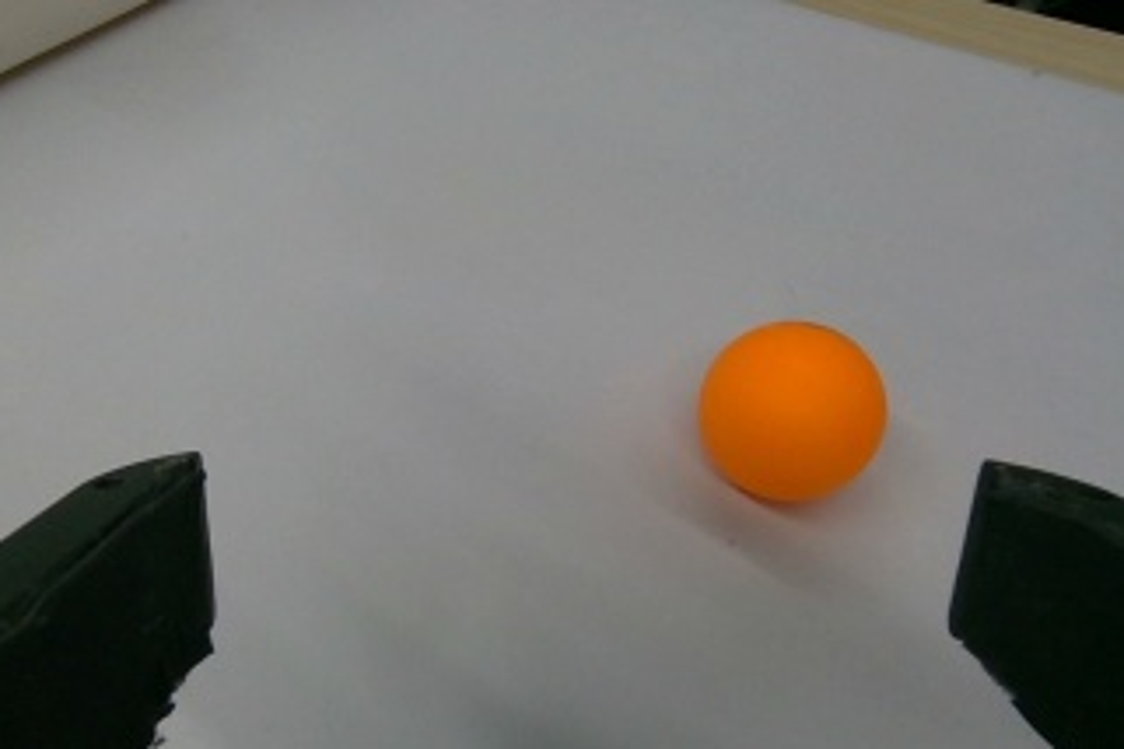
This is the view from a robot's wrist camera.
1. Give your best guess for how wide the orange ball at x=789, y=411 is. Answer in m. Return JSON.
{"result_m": 0.039}
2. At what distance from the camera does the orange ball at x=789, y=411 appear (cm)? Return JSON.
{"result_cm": 15.9}
